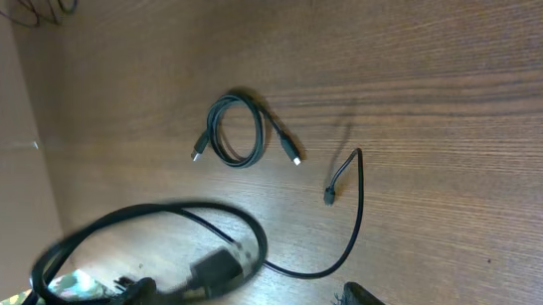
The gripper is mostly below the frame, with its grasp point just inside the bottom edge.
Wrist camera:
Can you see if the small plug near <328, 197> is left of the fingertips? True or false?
False

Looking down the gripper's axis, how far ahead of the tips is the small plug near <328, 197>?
8.6 in

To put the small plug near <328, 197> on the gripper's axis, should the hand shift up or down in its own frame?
Down

